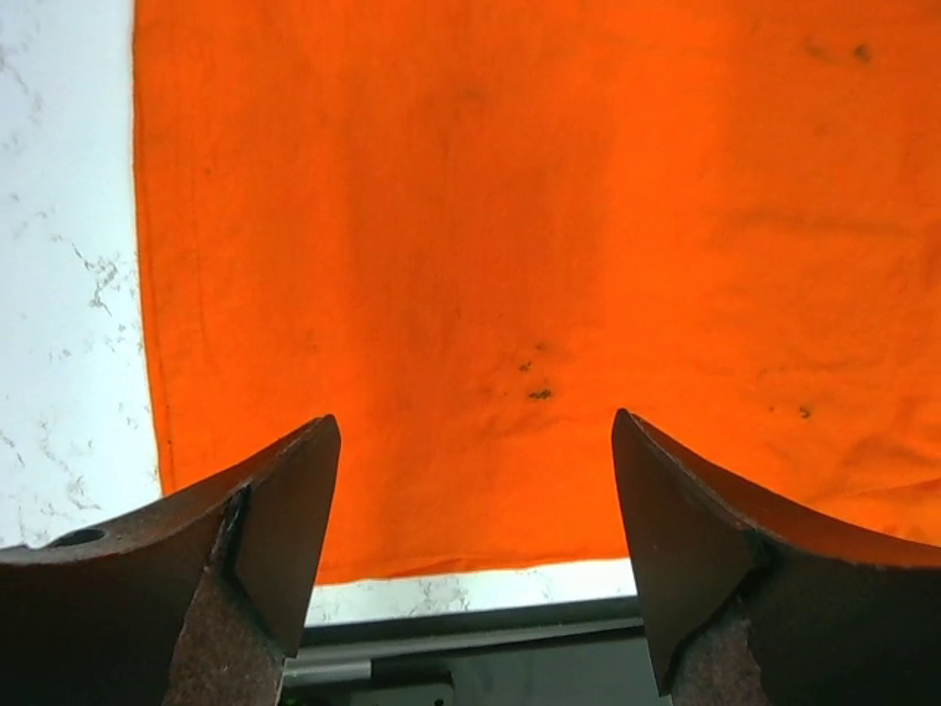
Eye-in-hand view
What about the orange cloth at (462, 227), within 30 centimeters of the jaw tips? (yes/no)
Yes.
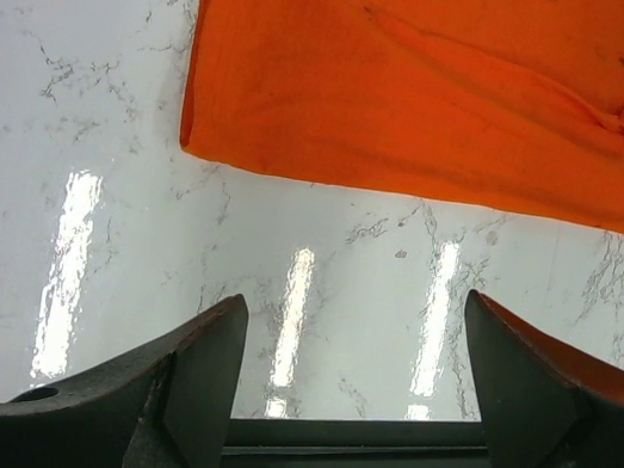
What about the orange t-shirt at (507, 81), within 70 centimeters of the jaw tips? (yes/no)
Yes.
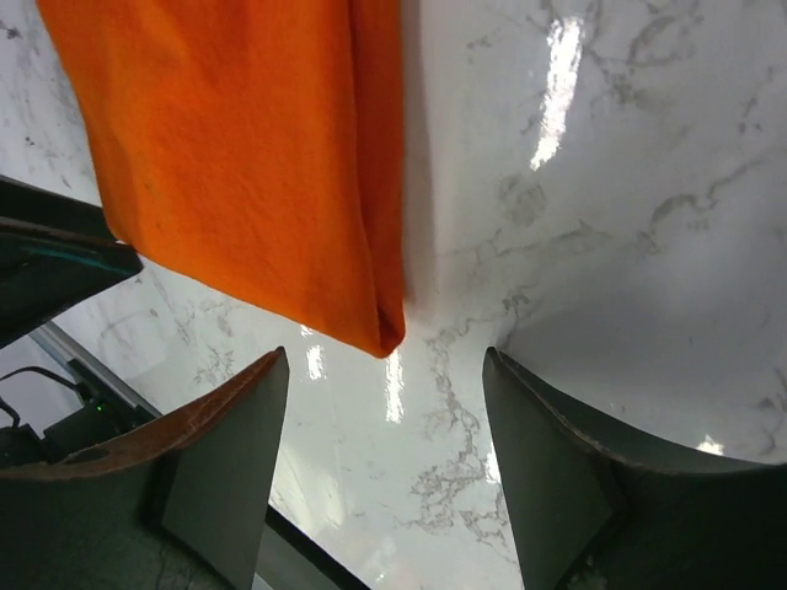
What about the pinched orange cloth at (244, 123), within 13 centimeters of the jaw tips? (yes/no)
Yes.
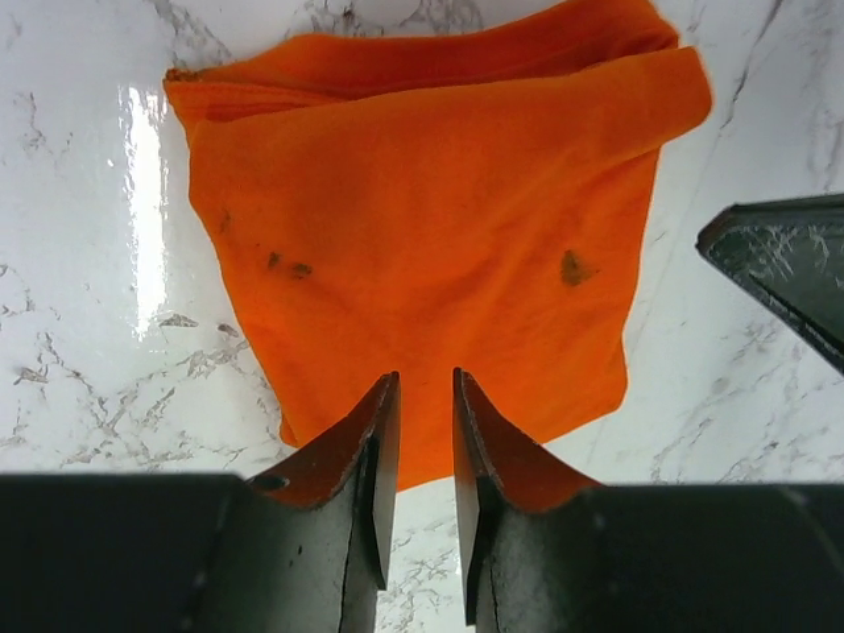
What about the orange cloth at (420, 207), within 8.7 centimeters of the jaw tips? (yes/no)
Yes.
